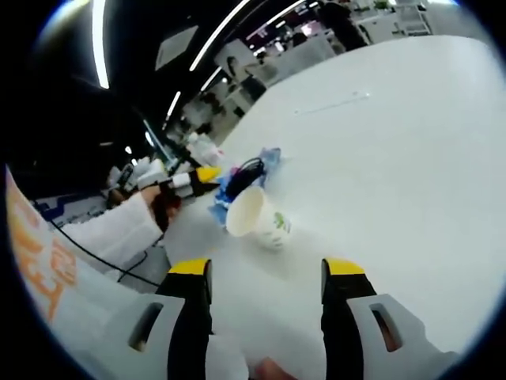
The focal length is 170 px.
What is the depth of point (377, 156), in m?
0.206
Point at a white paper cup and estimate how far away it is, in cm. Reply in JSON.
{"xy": [251, 215], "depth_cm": 22.2}
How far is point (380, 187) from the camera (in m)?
0.179
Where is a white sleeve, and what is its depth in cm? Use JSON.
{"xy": [123, 231], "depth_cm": 22.4}
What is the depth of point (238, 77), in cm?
306.5
